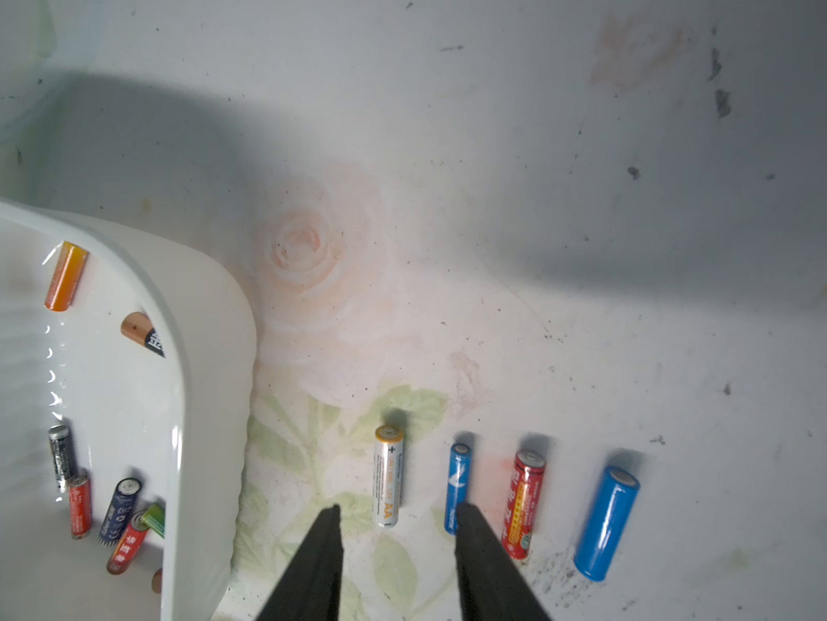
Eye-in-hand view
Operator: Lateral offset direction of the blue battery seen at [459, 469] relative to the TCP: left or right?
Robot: My answer: right.
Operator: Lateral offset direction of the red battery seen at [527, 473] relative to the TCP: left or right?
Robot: My answer: right.
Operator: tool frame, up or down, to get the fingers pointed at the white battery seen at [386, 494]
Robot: Shift down.
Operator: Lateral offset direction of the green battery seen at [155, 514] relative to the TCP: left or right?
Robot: My answer: left.
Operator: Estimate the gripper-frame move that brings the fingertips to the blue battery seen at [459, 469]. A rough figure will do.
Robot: In the gripper frame, the offset from the fingertips to the blue battery seen at [459, 469] is 34 mm to the right, 48 mm down and 59 mm forward.
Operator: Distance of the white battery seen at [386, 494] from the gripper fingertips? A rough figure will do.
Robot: It's 89 mm.
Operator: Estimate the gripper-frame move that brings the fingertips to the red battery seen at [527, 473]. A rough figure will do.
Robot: The fingertips will meet the red battery seen at [527, 473] after a gripper-frame move of 63 mm to the right, 43 mm down and 52 mm forward.
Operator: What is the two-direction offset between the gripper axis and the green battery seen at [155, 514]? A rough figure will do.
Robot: Move the gripper 149 mm to the left and 115 mm down.
